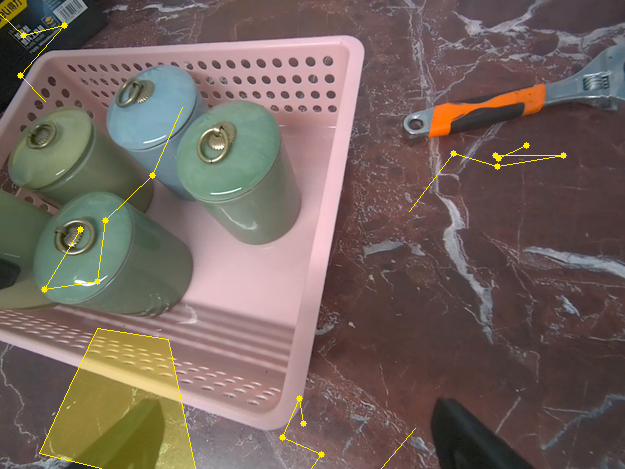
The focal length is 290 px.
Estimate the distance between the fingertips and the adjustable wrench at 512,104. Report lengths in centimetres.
~29.8 cm
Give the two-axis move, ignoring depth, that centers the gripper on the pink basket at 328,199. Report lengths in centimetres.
right by 1.9 cm, then up by 3.5 cm
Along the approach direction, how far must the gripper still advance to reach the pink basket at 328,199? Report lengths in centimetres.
~11.0 cm
